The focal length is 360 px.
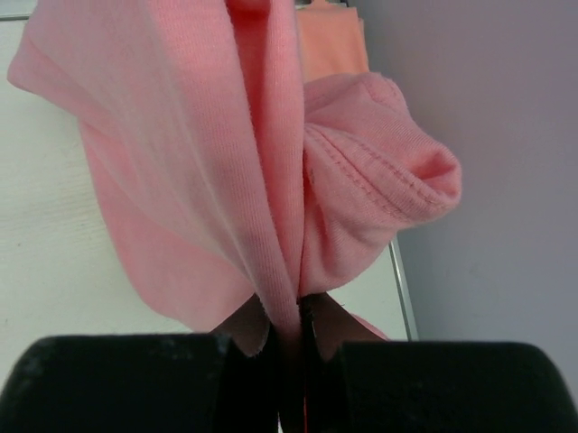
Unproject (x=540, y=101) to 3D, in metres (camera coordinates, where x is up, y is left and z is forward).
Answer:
(0.085, -0.172, 0.247)

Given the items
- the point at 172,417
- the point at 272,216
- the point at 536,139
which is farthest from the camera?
the point at 536,139

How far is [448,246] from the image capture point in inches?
14.45

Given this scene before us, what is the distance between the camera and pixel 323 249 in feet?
0.33

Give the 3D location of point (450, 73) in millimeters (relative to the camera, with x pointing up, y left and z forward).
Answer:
(128, -133, 304)

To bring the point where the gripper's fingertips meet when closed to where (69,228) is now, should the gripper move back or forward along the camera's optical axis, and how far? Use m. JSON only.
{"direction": "forward", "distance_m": 0.126}

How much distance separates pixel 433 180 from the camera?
96 millimetres

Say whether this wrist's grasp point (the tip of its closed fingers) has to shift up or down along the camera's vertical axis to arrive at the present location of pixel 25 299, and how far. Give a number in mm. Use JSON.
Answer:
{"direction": "down", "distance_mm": 41}

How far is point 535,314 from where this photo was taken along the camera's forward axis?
0.990ft

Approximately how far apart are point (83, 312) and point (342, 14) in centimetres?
34.1

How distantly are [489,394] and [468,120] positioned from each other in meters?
0.32

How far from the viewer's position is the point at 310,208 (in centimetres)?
9.7

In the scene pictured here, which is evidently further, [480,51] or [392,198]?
[480,51]

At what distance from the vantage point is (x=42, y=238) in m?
0.27

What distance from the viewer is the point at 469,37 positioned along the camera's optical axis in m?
0.28

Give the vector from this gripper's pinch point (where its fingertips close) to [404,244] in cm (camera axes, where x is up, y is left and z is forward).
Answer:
(-0.8, -13.1, 27.7)

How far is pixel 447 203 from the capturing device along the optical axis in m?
0.09

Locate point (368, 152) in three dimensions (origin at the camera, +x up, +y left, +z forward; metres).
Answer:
(0.018, -0.019, 0.093)

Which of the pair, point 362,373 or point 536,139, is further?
point 536,139

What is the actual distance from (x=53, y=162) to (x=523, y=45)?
354mm

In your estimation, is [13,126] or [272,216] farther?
[13,126]

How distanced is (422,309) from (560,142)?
0.25 meters

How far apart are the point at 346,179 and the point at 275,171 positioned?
0.02m

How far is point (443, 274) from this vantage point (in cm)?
38.4

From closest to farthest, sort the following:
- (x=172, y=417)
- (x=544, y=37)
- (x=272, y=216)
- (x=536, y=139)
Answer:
(x=172, y=417), (x=272, y=216), (x=544, y=37), (x=536, y=139)

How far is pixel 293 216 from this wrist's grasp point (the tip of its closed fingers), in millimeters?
62

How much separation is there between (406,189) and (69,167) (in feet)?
0.91
